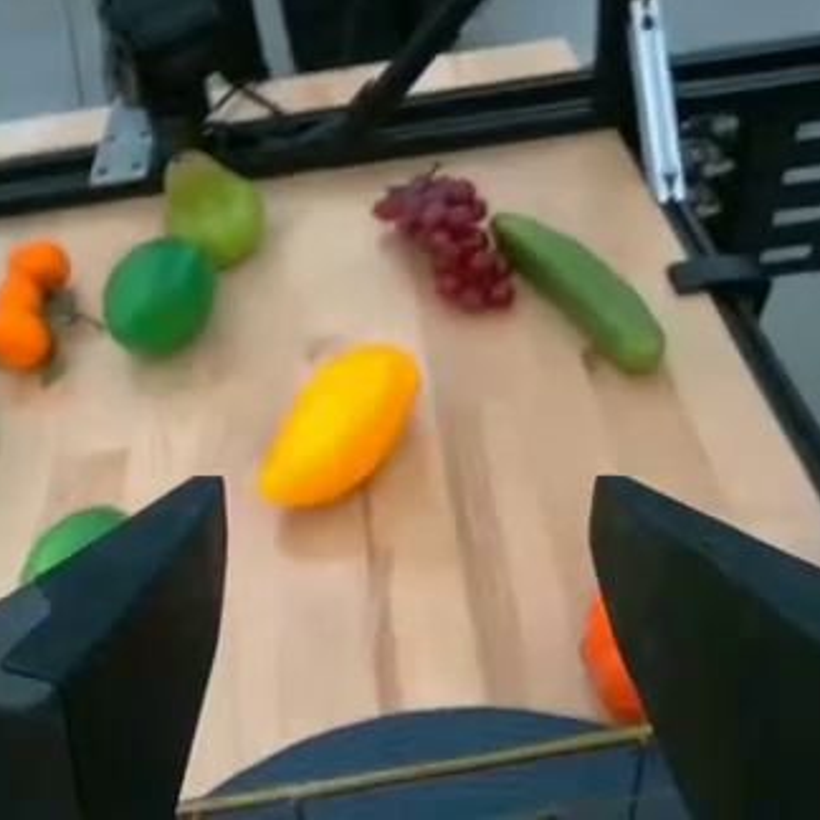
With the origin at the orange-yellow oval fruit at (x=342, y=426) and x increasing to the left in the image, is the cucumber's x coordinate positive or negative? Negative.
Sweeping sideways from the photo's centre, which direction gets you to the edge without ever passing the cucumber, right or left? Left.
